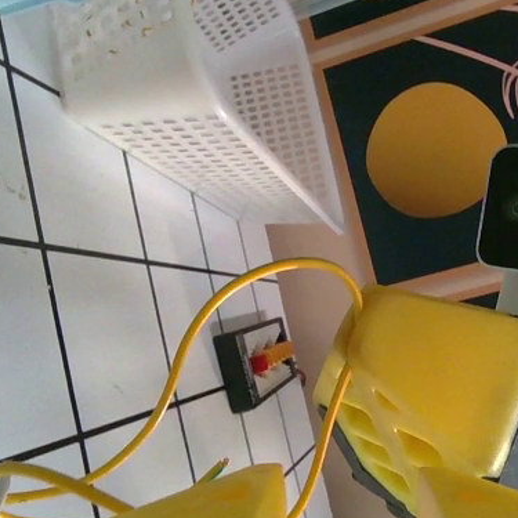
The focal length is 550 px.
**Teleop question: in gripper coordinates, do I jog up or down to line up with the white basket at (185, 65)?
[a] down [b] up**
[b]

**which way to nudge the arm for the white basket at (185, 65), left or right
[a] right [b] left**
[b]

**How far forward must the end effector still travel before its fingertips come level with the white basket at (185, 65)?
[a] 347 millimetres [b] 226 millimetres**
[b]

